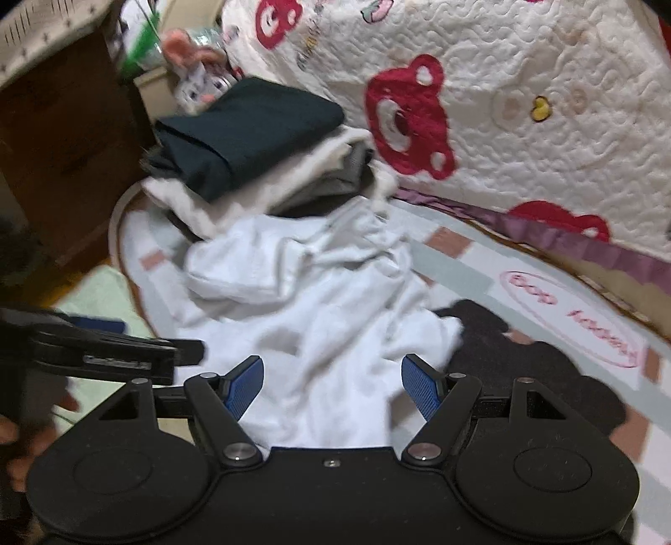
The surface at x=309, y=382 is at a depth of 270 mm.
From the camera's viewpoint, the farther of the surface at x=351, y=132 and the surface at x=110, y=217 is the surface at x=110, y=217.
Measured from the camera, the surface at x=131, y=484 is 40 mm away.
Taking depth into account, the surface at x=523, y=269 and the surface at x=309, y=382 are 394 mm apart.
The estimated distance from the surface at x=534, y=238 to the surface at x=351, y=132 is 358 mm.
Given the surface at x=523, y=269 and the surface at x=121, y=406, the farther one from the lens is the surface at x=523, y=269.
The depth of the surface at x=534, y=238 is 452 mm.
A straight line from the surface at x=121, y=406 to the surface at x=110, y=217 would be 821 mm long.
